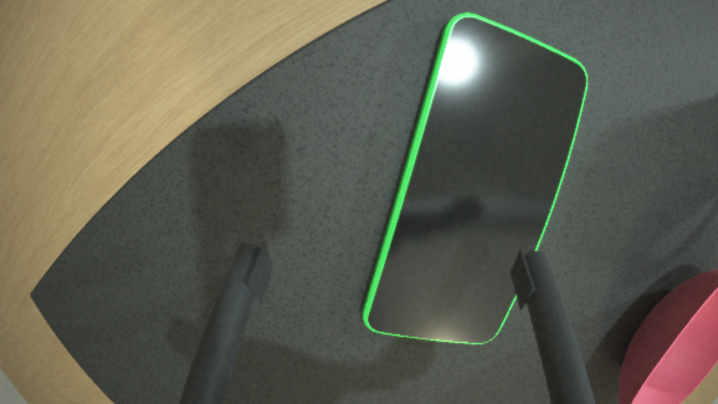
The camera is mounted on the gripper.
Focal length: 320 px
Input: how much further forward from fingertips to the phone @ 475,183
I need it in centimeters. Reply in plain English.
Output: The approach depth from the fingertips to the phone @ 475,183 is about 3.6 cm.
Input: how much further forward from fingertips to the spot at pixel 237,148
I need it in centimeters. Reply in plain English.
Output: The approach depth from the fingertips to the spot at pixel 237,148 is about 4.0 cm.
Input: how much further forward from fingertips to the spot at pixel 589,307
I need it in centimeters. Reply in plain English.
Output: The approach depth from the fingertips to the spot at pixel 589,307 is about 1.7 cm.
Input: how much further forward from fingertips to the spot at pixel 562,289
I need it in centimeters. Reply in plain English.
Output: The approach depth from the fingertips to the spot at pixel 562,289 is about 2.2 cm.
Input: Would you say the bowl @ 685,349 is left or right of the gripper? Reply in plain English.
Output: To line up with the bowl @ 685,349, the gripper must shift right.
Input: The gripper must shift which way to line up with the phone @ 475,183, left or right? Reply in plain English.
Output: In the photo, the phone @ 475,183 is found to the right of the gripper.
